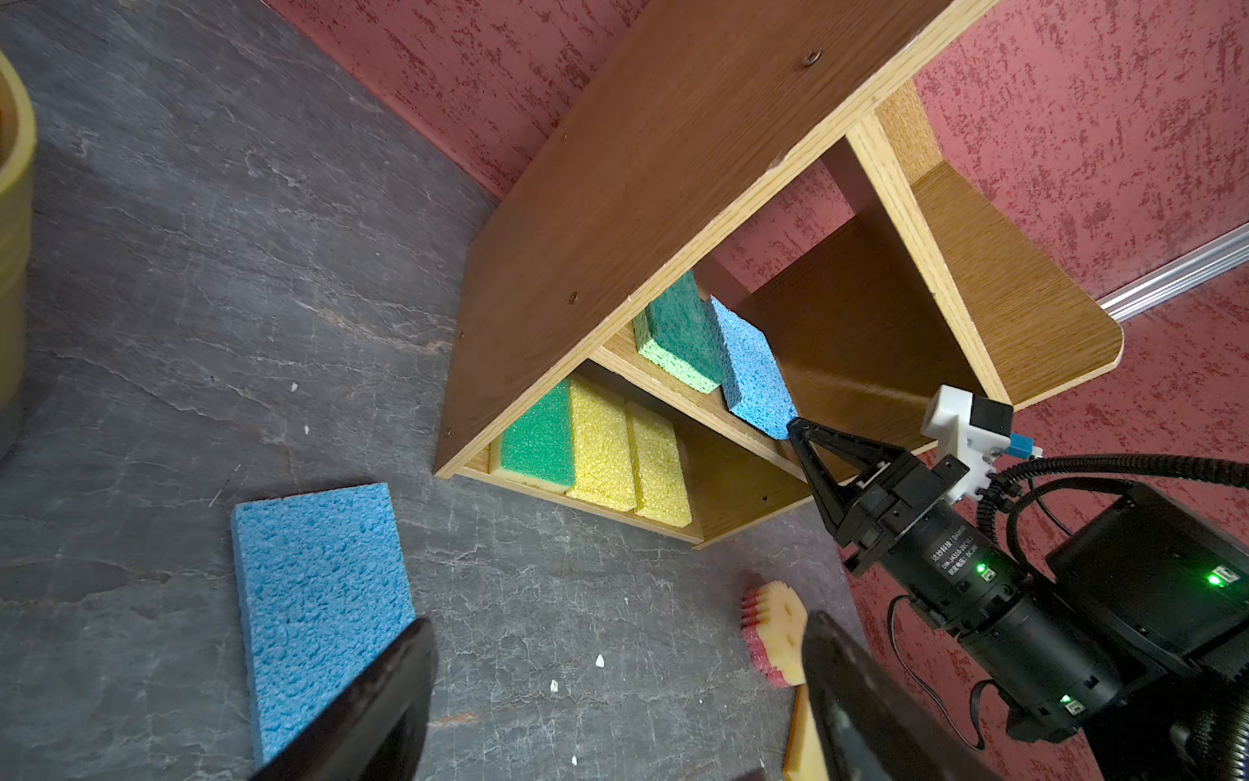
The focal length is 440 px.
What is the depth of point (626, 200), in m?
0.26
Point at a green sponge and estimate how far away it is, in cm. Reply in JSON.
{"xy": [674, 334], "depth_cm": 28.0}
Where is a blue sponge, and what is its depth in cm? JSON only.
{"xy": [318, 557], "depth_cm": 24.1}
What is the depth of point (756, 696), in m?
0.47
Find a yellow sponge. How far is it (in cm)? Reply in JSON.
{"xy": [652, 437], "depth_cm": 49.5}
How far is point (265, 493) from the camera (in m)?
0.25
